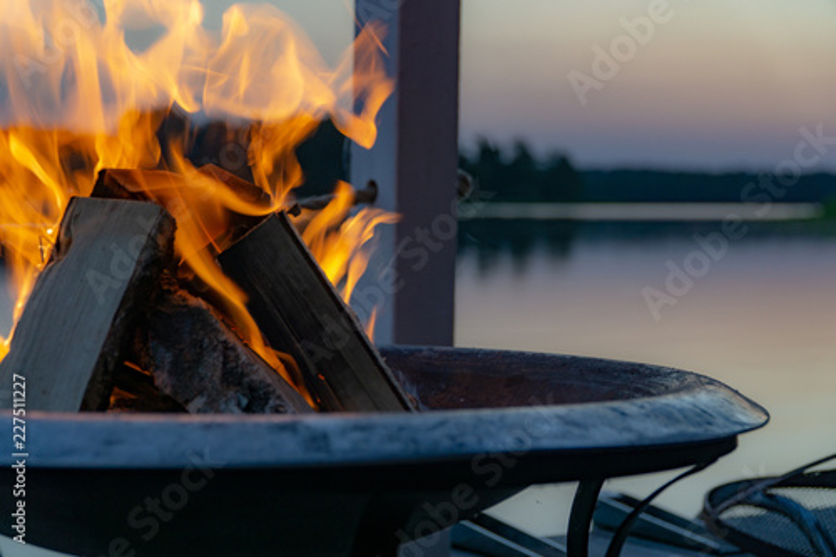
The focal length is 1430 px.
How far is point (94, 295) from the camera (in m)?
1.538
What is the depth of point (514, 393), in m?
1.799
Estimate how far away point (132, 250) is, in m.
1.556
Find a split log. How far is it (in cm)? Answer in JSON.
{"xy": [310, 320], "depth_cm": 163.9}
